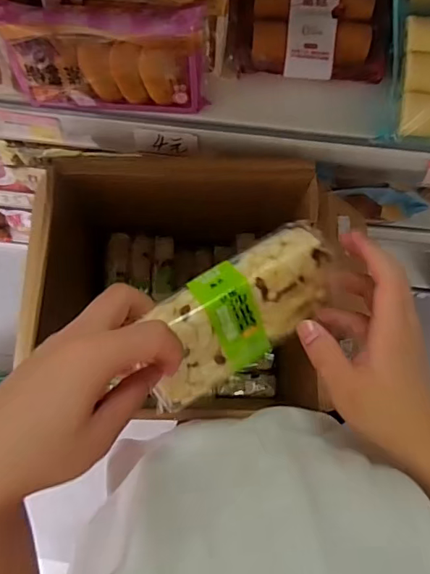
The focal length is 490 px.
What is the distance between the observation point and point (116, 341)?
0.302 m

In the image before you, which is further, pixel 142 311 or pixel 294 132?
pixel 294 132

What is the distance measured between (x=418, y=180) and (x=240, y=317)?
295 millimetres

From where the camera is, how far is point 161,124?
0.505 meters

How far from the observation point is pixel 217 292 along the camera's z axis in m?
0.334

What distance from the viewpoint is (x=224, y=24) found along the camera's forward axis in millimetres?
454

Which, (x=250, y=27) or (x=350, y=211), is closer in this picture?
(x=250, y=27)

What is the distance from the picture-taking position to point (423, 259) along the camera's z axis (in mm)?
1282

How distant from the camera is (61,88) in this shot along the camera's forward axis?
47.8 centimetres

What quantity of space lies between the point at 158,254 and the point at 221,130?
0.236 meters

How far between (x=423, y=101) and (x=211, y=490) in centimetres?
38.2

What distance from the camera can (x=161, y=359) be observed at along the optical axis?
310mm

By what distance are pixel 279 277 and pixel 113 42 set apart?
27.1 cm

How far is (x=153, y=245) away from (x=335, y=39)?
1.171 feet

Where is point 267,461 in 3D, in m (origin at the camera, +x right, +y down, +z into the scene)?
(0.037, 0.120, 0.352)

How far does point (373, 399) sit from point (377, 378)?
0.051 ft

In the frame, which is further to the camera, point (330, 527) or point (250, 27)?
point (250, 27)

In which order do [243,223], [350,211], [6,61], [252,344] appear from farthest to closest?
[243,223], [350,211], [6,61], [252,344]

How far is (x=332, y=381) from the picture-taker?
0.352 meters

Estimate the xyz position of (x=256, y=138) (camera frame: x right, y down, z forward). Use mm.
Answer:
(44, -158, 504)

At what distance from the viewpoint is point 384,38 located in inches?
17.97

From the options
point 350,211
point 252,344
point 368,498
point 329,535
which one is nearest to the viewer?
point 329,535

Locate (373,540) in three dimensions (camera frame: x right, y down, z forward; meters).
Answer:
(0.085, 0.134, 0.274)
